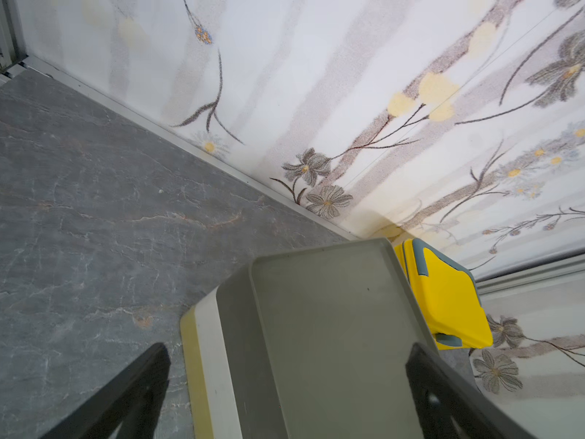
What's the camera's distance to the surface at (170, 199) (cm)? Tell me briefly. Depth: 39.0 centimetres.
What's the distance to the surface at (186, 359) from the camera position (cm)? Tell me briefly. Somewhere near 29.9 centimetres.
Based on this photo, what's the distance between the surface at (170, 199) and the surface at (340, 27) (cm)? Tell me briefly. About 34.1 centimetres apart.
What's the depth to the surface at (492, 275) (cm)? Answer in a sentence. The surface at (492, 275) sits about 79.8 centimetres away.
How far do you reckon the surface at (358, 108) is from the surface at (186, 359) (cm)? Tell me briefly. About 42.9 centimetres apart.
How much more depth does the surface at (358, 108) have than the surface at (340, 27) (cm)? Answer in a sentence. The surface at (358, 108) is 8.9 centimetres farther back.
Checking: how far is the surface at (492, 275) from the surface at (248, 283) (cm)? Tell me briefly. Best guess: 92.1 centimetres.
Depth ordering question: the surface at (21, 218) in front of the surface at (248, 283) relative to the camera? no
